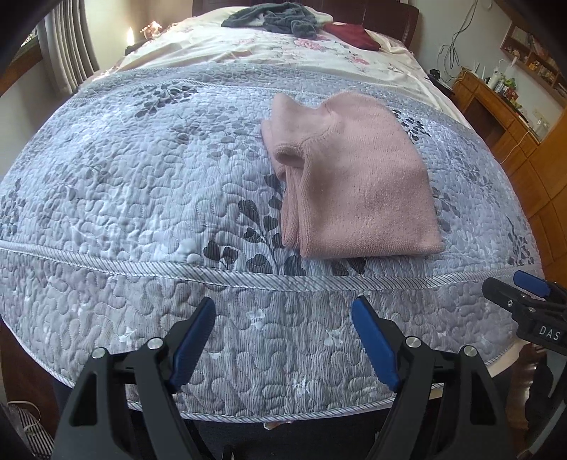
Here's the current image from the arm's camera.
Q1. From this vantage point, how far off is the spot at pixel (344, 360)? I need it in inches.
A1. ~8.0in

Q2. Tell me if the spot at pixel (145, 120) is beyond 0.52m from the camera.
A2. no

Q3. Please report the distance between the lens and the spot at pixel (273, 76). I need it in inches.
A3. ~19.7in

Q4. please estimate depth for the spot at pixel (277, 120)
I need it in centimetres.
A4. ~25.2cm

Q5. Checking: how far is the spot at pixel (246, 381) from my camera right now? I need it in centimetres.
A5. ~18.2cm

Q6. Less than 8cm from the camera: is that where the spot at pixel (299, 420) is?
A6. no

